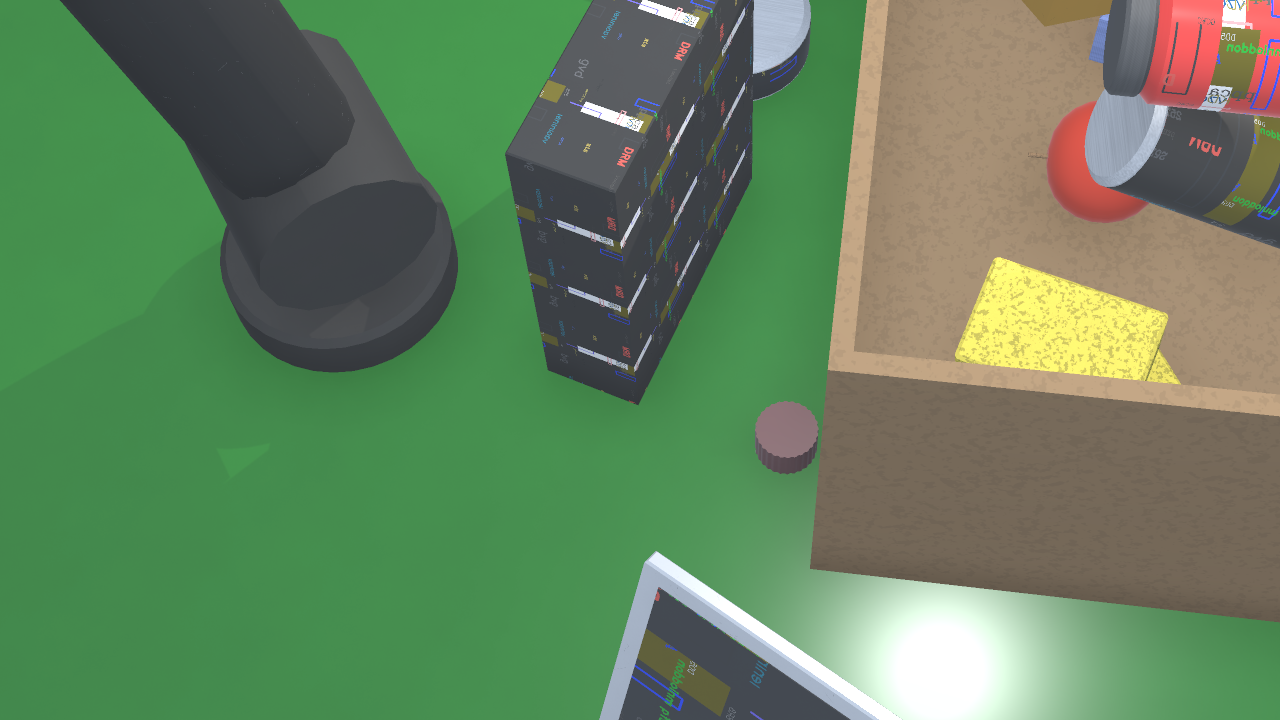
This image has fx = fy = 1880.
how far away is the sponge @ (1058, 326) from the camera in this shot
About 925 mm

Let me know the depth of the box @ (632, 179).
About 831 mm

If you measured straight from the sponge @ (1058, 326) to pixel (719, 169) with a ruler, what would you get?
About 191 mm

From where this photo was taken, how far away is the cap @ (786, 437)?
About 963 mm

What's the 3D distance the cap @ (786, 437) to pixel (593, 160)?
About 213 mm

